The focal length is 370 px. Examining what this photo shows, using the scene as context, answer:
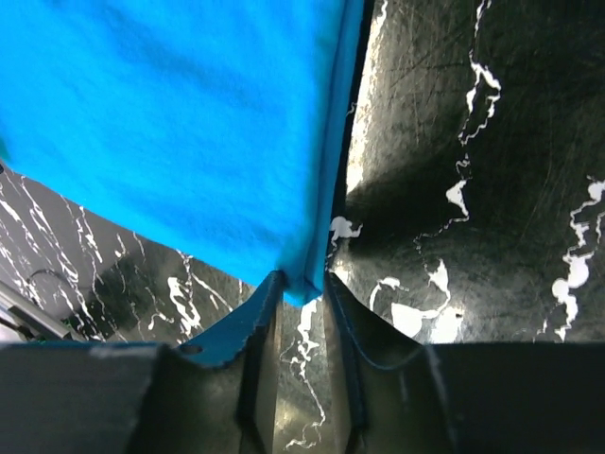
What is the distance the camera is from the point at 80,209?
0.260 meters

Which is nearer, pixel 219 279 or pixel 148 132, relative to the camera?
pixel 148 132

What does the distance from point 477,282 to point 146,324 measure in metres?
0.273

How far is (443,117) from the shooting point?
0.106 metres

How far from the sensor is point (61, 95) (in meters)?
0.173

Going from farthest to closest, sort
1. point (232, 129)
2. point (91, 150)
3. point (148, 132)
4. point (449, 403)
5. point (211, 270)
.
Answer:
point (211, 270) → point (91, 150) → point (148, 132) → point (232, 129) → point (449, 403)

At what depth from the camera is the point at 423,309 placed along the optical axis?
0.482ft

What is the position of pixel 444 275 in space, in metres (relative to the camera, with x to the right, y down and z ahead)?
(0.050, 0.016, 0.134)

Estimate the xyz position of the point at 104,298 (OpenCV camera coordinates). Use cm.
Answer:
(-18.1, 6.0, 33.0)

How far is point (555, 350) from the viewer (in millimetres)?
34

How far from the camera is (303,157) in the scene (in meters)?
0.123

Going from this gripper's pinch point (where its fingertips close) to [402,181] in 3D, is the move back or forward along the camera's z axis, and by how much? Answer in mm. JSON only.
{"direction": "back", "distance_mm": 26}

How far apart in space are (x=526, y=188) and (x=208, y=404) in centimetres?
10.0

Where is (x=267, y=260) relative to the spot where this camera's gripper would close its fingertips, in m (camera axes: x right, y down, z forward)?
(-0.014, -0.007, 0.005)

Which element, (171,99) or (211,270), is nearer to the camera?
(171,99)

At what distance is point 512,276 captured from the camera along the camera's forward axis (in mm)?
121

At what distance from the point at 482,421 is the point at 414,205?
0.101m

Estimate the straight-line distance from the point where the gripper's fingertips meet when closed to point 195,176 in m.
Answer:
0.060

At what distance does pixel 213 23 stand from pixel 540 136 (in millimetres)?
101

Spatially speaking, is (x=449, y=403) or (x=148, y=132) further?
(x=148, y=132)

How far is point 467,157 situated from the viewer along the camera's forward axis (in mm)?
109

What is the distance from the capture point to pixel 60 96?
0.174 m

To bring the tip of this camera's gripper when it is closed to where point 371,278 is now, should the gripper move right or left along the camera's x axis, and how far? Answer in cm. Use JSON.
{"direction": "right", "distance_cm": 2.9}

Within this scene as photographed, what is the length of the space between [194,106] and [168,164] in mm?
33

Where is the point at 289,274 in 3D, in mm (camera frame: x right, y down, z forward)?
(-7, 18, 151)

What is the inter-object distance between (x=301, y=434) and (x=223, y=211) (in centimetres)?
19.4

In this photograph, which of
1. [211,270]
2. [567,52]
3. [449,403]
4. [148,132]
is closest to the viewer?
[449,403]
